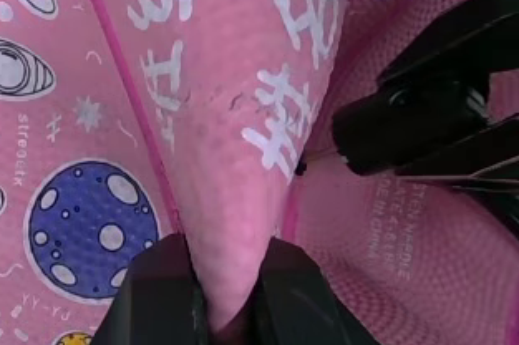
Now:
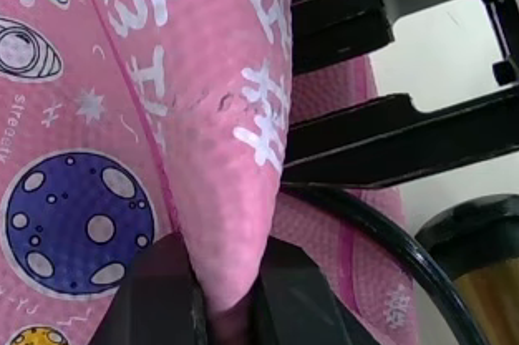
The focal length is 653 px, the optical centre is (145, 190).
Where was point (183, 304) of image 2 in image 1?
on the gripper
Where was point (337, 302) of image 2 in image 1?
on the gripper
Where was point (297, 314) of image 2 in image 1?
on the gripper
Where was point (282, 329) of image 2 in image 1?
on the gripper
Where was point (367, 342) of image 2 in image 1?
on the gripper
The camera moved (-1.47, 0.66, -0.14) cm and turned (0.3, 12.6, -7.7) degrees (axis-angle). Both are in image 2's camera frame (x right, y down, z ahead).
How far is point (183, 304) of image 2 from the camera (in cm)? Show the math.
Same point in image 1: it moves with the camera, so can't triangulate
Depth by eye ≈ 6.7 cm
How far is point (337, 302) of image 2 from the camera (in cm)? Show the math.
Same point in image 1: it moves with the camera, so can't triangulate
Depth by eye ≈ 7.1 cm
